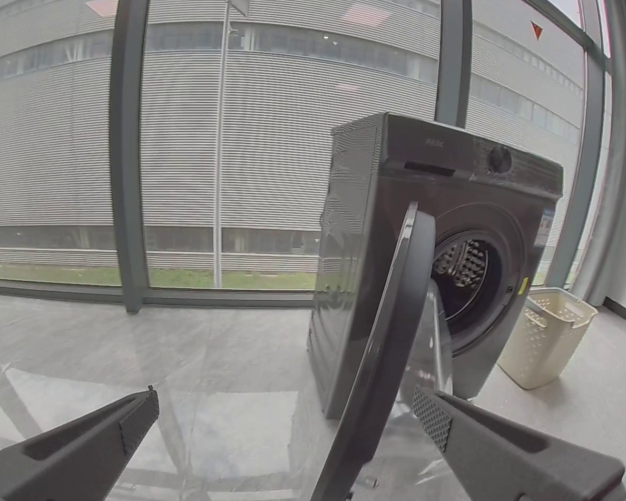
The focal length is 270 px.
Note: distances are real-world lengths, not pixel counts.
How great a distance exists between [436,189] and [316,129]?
2.578ft

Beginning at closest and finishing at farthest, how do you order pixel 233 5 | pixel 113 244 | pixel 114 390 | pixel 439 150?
pixel 439 150
pixel 114 390
pixel 233 5
pixel 113 244

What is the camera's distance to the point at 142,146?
1014 millimetres

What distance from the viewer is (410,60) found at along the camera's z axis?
1.138m

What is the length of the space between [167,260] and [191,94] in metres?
0.782

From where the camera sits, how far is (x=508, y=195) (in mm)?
576

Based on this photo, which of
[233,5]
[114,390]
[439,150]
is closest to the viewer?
[439,150]

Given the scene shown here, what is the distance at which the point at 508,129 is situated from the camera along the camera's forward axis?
132.8cm

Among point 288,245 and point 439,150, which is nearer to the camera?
point 439,150

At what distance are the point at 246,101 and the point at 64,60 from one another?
0.901 m

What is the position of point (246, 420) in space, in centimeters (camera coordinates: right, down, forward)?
(-18.7, 50.7, 71.3)

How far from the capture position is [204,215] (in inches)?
46.73

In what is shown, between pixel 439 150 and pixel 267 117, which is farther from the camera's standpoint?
pixel 267 117

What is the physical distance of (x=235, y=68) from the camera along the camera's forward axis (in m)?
0.995

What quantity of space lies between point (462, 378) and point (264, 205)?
1.046 meters

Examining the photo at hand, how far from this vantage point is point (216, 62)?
0.969m

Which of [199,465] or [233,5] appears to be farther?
[233,5]

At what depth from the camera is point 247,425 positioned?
2.293 ft

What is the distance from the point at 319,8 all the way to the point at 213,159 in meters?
0.837

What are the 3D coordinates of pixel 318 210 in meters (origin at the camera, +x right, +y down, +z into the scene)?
(0.025, -0.190, 1.297)

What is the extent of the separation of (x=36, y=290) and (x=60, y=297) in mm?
169

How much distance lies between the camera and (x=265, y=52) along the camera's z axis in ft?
3.278

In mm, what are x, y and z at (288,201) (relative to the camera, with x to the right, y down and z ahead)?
(-111, -227, 1252)
